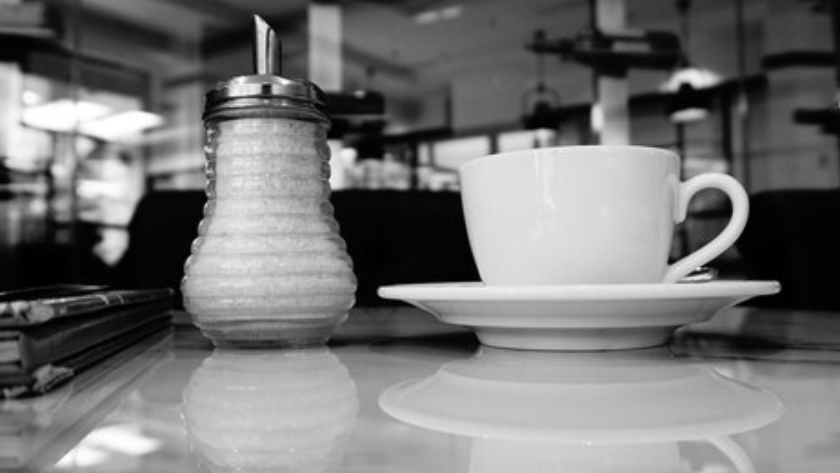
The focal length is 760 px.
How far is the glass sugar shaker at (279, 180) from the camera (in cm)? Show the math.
Opposite edges: (259, 16), (259, 347)
Physical size ≈ 19.2 cm
Apparent size = 347 - 16 = 331 px
Distance = focal length × physical size / apparent size = 760 × 19.2 / 331 = 44.1 cm
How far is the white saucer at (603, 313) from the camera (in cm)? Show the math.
Opposite edges: (377, 290), (781, 290)
Physical size ≈ 21.8 cm
Apparent size = 781 - 377 = 404 px
Distance = focal length × physical size / apparent size = 760 × 21.8 / 404 = 41.0 cm
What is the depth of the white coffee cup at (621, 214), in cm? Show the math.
Opposite edges: (463, 218), (748, 213)
Physical size ≈ 17.4 cm
Apparent size = √((748 - 463)² + (218 - 213)²) = 285 px
Distance = focal length × physical size / apparent size = 760 × 17.4 / 285 = 46.4 cm
